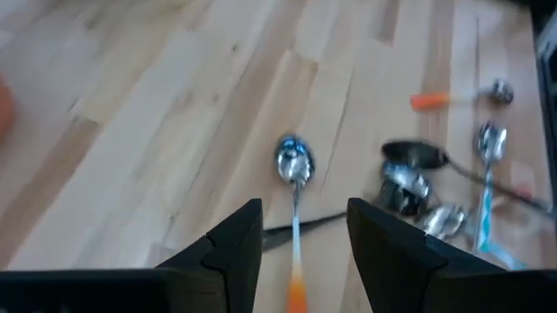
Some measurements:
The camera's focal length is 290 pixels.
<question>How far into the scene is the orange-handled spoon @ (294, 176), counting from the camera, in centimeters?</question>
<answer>That's 28.8 cm.</answer>
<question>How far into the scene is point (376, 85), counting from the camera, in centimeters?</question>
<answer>That's 36.7 cm.</answer>
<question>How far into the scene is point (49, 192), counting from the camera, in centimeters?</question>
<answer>That's 24.6 cm.</answer>
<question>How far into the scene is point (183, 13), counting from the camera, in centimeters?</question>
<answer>That's 35.5 cm.</answer>
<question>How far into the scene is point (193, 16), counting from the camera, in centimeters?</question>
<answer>That's 35.7 cm.</answer>
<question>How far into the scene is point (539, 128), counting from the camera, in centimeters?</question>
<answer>That's 39.2 cm.</answer>
